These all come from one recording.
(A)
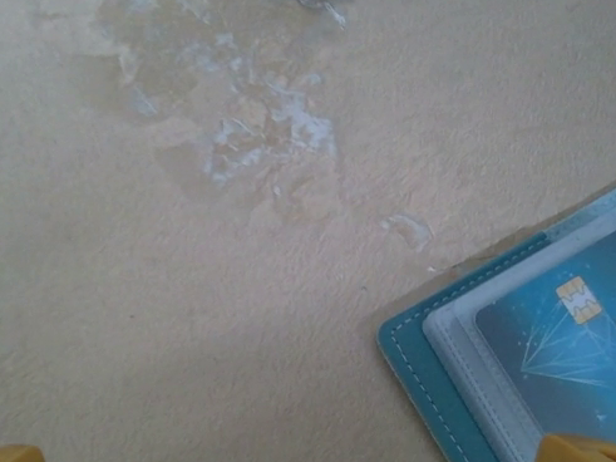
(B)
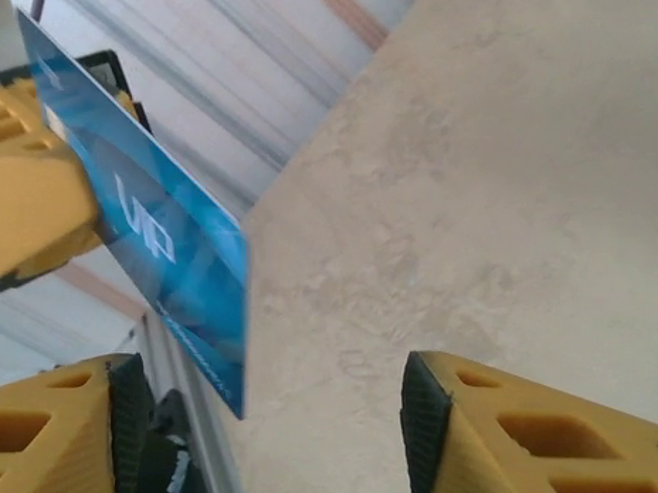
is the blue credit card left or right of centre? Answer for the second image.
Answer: left
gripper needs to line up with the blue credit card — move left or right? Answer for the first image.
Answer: right
